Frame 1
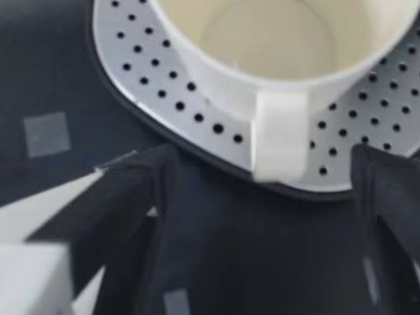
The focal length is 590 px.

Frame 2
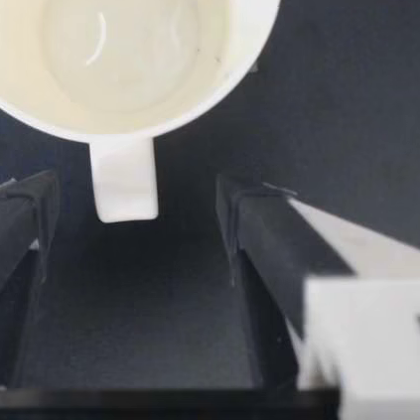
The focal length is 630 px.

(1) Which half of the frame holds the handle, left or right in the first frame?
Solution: right
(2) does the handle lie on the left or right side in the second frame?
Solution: left
